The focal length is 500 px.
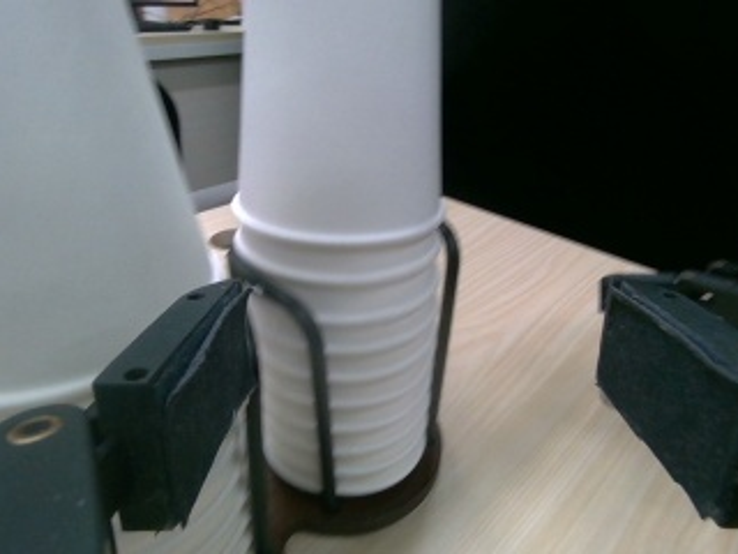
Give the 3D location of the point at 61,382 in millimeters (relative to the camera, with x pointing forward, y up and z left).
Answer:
(117, -25, 72)

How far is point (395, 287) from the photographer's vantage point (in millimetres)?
195

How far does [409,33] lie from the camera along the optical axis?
16.6 cm

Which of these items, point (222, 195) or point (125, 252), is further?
point (222, 195)

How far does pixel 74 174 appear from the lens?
0.359 ft

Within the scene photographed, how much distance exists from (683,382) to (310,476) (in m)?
0.191

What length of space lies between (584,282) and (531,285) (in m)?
0.051

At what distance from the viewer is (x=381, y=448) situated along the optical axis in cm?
22.8

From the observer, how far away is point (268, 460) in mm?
242

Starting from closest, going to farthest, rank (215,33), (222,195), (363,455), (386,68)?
(386,68)
(363,455)
(215,33)
(222,195)

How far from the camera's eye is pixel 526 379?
13.16 inches

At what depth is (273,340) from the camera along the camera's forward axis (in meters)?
0.202

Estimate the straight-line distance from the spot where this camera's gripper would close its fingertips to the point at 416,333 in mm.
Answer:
101

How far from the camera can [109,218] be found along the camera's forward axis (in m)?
0.118

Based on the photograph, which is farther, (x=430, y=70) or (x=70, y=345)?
(x=430, y=70)

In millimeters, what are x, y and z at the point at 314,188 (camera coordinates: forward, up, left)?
(175, 31, 19)

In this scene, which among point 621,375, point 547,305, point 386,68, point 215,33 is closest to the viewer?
point 621,375

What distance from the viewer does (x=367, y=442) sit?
0.223m

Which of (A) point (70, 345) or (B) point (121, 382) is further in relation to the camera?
(A) point (70, 345)

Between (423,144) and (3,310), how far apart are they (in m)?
0.137

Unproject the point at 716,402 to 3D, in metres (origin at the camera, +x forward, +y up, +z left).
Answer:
(0.069, -0.018, -0.049)

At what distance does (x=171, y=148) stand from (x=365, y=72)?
0.218 feet

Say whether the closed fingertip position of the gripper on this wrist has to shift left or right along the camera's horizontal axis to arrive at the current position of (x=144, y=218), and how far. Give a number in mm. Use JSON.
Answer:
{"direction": "left", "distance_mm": 68}

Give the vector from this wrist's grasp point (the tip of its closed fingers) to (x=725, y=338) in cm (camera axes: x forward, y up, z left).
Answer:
(-3.9, -0.2, -4.3)

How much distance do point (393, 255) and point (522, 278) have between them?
292mm

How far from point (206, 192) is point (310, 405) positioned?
5.417ft

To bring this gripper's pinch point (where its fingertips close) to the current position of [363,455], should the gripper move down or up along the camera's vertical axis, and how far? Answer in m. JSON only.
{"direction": "down", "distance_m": 0.073}
